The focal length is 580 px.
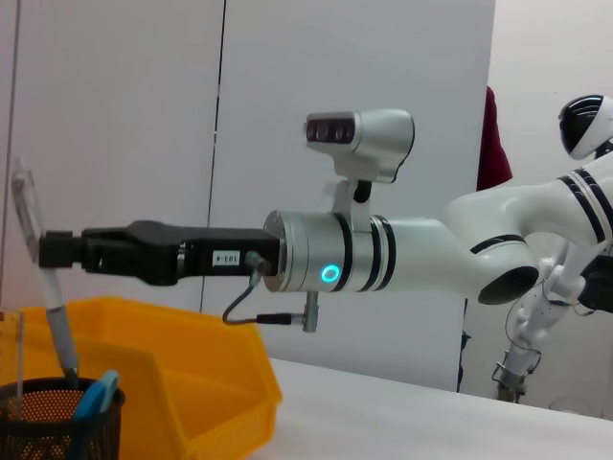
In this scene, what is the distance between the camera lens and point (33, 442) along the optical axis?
1.025ft

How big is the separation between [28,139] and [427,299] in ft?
1.827

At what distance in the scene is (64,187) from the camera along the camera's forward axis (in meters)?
0.601

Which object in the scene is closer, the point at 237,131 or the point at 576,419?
the point at 576,419

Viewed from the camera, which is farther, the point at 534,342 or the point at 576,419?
the point at 534,342

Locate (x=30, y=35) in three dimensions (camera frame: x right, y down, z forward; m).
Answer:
(-0.247, -0.180, 0.539)

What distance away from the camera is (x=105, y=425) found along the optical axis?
333 millimetres

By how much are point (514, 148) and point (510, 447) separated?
197.4 cm

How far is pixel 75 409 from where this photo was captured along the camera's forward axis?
0.385 m

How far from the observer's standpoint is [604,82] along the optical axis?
231.0 centimetres

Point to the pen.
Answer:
(43, 277)

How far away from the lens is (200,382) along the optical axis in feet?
1.782

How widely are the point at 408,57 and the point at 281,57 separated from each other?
0.187 meters

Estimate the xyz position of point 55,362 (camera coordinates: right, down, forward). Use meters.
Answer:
(-0.190, 0.101, 0.458)

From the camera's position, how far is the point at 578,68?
2.330 m

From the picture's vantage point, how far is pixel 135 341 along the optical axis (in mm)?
582

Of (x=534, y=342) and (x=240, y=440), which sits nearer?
(x=240, y=440)

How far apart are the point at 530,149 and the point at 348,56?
174.4cm
